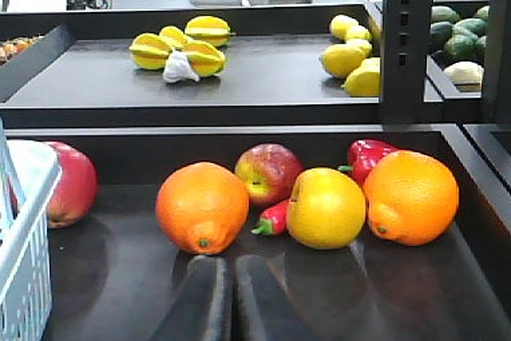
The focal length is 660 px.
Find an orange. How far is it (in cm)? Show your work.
Position in the image: (202, 206)
Edges: (173, 243), (231, 171)
Span in the image = √((231 - 173)² + (243 - 171)²) = 92 px
Actual span ≈ 9.4 cm
Distance = focal length × actual span / span in the image = 660 × 9.4 / 92 = 67.4 cm
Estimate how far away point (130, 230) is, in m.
0.741
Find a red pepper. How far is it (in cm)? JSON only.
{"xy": [272, 222], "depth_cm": 70.3}
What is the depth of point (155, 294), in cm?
61.9
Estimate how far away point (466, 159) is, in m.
0.720
